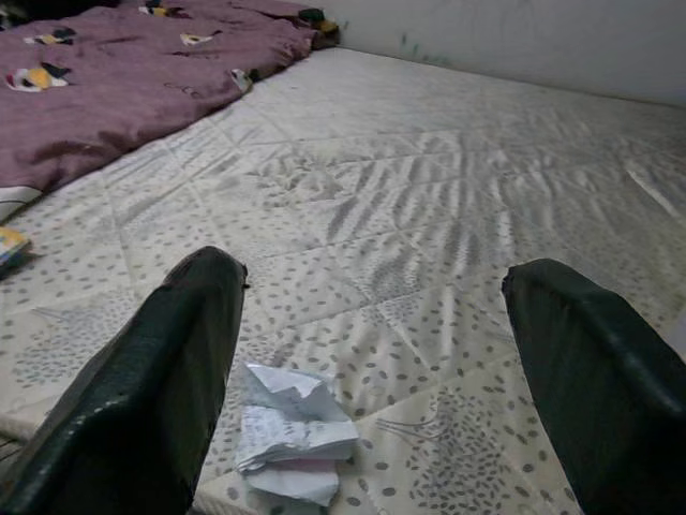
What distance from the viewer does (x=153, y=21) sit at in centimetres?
113.4

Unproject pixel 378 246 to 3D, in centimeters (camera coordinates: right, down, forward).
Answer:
(4.2, -1.0, 48.3)

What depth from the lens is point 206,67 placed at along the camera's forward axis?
2.881 feet

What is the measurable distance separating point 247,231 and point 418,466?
0.30 meters

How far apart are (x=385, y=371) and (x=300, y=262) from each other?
15.2 centimetres

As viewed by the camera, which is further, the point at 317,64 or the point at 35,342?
the point at 317,64

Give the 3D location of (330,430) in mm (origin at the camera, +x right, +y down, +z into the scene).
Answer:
(-6, 111, 276)

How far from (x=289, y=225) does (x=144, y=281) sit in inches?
6.56

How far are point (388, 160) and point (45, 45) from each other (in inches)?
30.19

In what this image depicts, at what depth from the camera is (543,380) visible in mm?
86

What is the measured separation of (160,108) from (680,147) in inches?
39.38

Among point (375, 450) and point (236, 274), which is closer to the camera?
point (236, 274)

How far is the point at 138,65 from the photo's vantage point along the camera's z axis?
0.86 m

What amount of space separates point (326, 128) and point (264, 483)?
61.8 cm

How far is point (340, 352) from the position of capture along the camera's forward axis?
13.89 inches

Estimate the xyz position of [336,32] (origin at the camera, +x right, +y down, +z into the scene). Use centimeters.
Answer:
(-1.3, -65.4, 128.0)

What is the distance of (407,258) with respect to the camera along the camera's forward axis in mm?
471

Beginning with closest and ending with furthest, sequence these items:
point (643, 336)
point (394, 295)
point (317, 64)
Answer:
point (643, 336) < point (394, 295) < point (317, 64)

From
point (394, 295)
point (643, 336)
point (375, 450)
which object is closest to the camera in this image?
point (643, 336)

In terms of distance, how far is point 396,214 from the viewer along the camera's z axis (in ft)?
1.79

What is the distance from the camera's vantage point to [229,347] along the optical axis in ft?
0.30

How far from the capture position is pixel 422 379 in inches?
13.36

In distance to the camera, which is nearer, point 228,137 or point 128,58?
point 228,137
